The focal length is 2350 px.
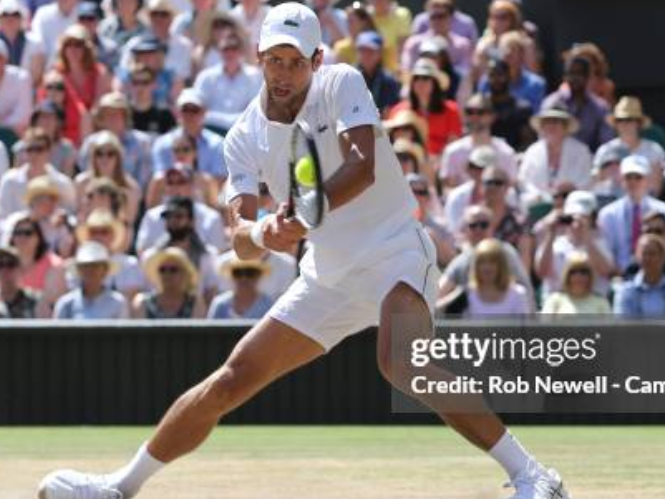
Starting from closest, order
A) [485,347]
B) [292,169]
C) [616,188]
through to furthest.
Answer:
[292,169] < [485,347] < [616,188]

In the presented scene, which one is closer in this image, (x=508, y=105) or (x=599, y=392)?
(x=599, y=392)

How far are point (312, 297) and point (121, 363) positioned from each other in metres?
7.14

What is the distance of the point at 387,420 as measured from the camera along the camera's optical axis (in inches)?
613

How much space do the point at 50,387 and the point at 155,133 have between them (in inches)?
130

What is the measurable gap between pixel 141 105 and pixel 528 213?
344 cm

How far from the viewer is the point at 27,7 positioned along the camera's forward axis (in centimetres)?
2065

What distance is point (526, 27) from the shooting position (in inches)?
766

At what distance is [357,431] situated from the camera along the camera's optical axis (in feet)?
48.3

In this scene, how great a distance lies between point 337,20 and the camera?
1941cm

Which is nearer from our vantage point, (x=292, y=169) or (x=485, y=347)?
(x=292, y=169)

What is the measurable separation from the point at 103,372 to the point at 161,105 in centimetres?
361

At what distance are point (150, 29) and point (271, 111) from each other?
433 inches

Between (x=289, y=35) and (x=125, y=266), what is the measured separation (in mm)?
8336

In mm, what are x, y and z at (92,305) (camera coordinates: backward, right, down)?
(-15971, -1636, 384)

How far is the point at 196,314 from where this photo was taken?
632 inches

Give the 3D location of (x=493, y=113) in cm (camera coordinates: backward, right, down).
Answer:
(-1810, 124, -105)

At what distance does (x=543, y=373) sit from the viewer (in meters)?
14.4

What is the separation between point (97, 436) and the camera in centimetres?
1419

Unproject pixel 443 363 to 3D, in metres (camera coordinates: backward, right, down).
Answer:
(-11.88, 0.56, 0.58)

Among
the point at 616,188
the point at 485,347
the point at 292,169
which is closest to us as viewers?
the point at 292,169

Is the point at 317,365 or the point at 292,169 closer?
the point at 292,169

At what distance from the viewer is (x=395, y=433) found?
1438cm
